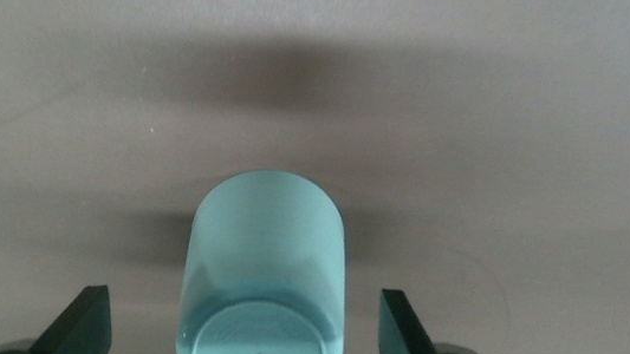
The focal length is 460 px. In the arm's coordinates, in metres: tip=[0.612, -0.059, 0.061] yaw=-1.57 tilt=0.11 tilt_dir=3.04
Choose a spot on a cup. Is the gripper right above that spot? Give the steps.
Cup: pixel (266, 297)
Where the gripper would land: (249, 300)
Gap right in the picture ≈ 0.007 m
Gap up in the picture ≈ 0.012 m
Picture right, in the arm's axes = (cos(yaw), sin(yaw)) = (cos(-1.57), sin(-1.57)) = (0.001, -1.000)
Picture up, in the arm's axes = (-sin(yaw), cos(yaw)) = (1.000, 0.001)
Move = gap right * picture right + gap up * picture up = 0.007 * (0.001, -1.000) + 0.012 * (1.000, 0.001) = (0.012, -0.007) m
Target = tip + move = (0.612, -0.059) + (0.012, -0.007) = (0.624, -0.066) m
Distance to move = sqrt(0.012^2 + (-0.007)^2) = 0.014 m
Lined up (within 0.02 m)? 0.014 < 0.02, so yes
